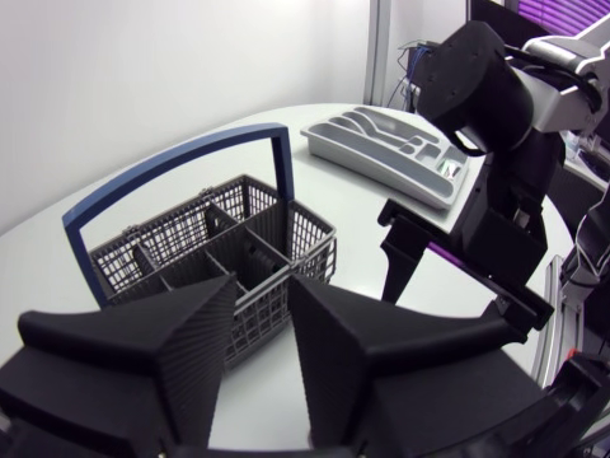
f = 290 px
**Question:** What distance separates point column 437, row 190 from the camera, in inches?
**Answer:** Somewhere near 22.0 in.

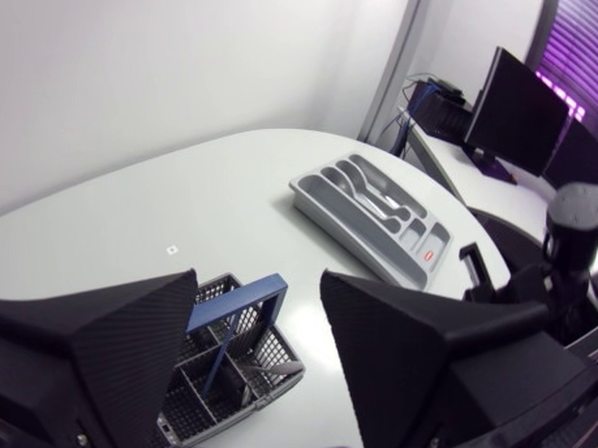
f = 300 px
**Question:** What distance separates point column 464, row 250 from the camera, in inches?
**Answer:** Somewhere near 10.6 in.

